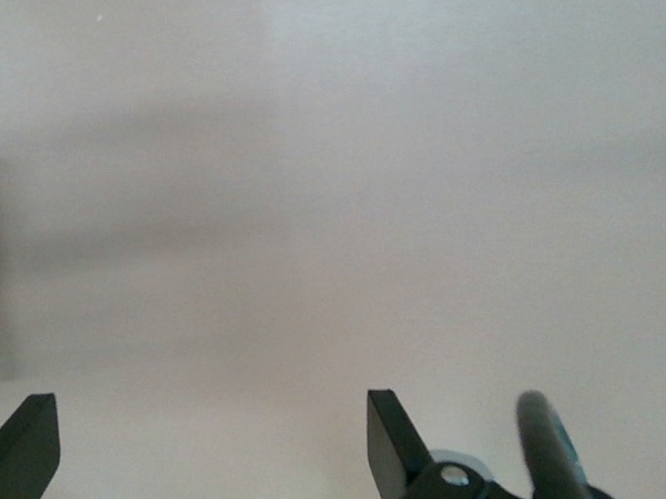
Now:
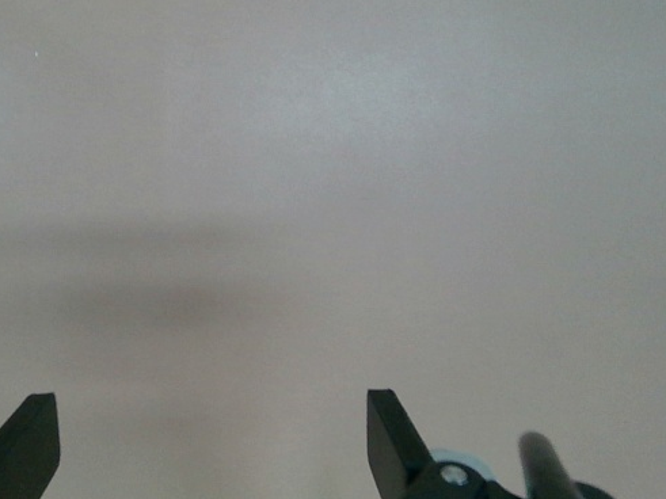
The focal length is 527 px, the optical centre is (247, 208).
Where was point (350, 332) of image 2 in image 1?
[517, 310]
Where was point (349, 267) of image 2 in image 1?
[515, 237]
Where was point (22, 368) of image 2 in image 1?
[136, 389]
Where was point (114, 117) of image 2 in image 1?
[210, 88]
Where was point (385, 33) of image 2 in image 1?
out of view
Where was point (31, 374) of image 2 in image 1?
[148, 395]
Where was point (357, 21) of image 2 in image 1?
out of view
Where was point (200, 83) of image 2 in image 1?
[317, 30]
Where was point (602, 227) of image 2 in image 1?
out of view
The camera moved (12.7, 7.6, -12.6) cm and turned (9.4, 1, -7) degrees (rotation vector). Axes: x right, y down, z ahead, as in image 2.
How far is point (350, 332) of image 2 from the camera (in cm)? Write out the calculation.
In image 1: (517, 310)
Lens distortion: small
Without the rotation = (517, 310) rotated by (-9.4, -1, 7) degrees = (499, 436)
Parallax in x = 499 - 350 = 149 px
Pixels from centre = 499 - 247 = 252 px
Depth = (focal length * move right - pixels from centre * move ahead) / parallax = (527 * 12.7 - 252 * (-12.6)) / 149 = (6692.9 - (-3175.2)) / 149 = 9868.1 / 149 = 66.2 cm
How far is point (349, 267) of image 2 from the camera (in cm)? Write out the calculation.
In image 1: (515, 237)
Lens distortion: small
Without the rotation = (515, 237) rotated by (-9.4, -1, 7) degrees = (500, 357)
Parallax in x = 500 - 349 = 151 px
Pixels from centre = 500 - 247 = 253 px
Depth = (focal length * move right - pixels from centre * move ahead) / parallax = (527 * 12.7 - 253 * (-12.6)) / 151 = (6692.9 - (-3187.8)) / 151 = 9880.7 / 151 = 65.4 cm
